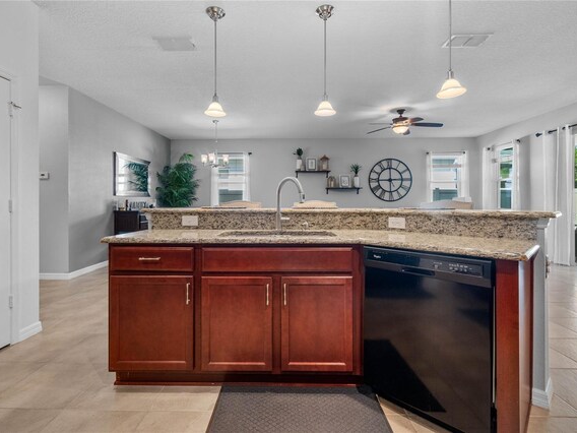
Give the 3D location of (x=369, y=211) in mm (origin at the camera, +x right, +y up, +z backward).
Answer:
(593, 34, -2410)

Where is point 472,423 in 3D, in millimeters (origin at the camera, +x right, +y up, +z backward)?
(801, -898, -1435)

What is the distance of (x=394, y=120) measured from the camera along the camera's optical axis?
554 centimetres

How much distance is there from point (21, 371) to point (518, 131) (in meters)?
8.53

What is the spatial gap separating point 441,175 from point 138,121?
726 centimetres

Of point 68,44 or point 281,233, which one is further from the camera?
point 68,44

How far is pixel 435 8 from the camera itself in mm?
2831

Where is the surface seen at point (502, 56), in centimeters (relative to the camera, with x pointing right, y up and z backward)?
(241, 181, -374)

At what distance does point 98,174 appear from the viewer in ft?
17.2

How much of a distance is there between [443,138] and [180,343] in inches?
330

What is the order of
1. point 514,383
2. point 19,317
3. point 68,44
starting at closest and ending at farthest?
point 514,383
point 19,317
point 68,44

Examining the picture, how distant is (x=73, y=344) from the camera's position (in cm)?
252

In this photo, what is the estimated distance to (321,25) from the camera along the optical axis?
3.06 m

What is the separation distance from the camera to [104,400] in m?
1.80

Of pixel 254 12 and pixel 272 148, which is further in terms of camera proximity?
pixel 272 148

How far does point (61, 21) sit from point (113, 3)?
661mm

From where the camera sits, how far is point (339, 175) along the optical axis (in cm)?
831

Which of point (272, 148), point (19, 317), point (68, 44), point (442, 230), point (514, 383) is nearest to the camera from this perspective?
point (514, 383)

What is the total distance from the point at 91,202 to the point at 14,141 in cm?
280

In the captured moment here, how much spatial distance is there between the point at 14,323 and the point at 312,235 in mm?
2411

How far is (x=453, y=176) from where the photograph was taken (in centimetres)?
853

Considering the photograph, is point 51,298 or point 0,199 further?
point 51,298

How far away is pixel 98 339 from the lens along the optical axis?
260 cm
